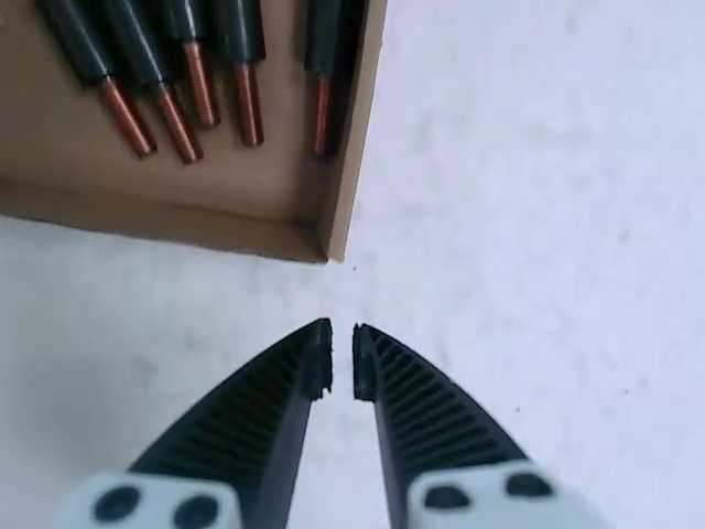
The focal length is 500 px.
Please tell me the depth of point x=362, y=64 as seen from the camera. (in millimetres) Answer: 158 millimetres
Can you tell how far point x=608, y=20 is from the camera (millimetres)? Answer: 188 millimetres
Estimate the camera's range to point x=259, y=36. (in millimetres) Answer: 175 millimetres
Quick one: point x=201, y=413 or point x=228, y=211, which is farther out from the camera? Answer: point x=228, y=211
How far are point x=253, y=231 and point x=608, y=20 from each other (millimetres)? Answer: 157 millimetres
